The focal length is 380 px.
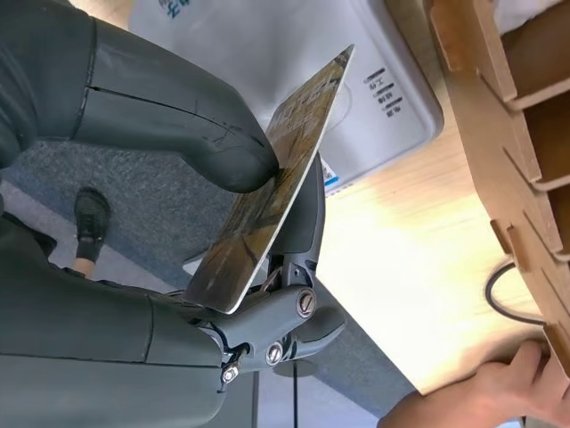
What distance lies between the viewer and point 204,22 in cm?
13.4

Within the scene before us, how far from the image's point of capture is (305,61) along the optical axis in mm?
138

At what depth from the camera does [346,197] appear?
0.785 ft

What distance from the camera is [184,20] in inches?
5.33

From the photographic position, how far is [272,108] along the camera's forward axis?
0.152 meters

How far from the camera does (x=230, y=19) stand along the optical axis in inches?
5.18
